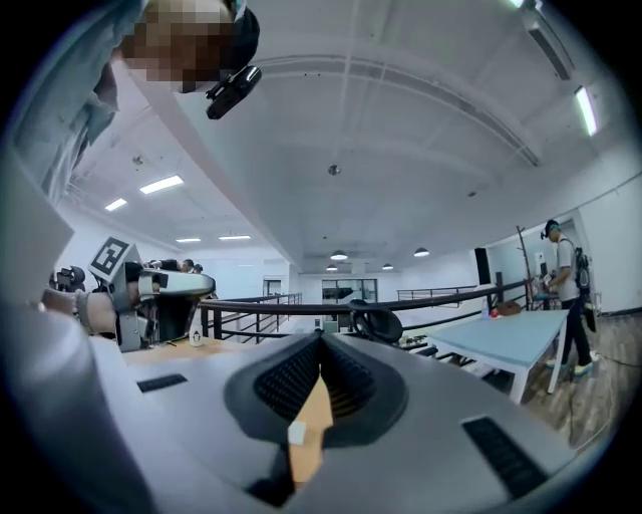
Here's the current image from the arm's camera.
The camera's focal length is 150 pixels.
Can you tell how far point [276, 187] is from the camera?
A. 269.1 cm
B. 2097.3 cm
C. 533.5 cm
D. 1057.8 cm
A
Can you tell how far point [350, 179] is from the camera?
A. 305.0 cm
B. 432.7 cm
A
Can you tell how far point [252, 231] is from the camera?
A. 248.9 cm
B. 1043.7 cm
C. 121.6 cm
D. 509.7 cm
D
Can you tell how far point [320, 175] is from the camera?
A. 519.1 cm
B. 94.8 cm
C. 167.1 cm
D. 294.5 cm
D
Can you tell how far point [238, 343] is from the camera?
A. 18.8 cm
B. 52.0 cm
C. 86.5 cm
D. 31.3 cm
C
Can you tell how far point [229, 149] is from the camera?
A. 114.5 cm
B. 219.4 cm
A
